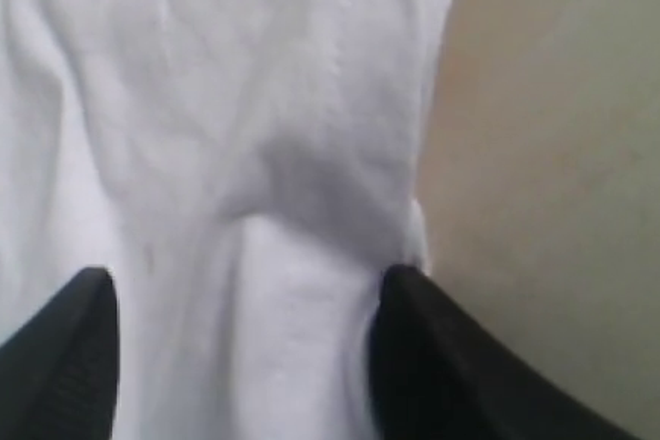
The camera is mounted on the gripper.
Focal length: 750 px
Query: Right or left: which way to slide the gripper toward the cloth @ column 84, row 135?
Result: left
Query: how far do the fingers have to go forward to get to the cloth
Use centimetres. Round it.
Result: 7
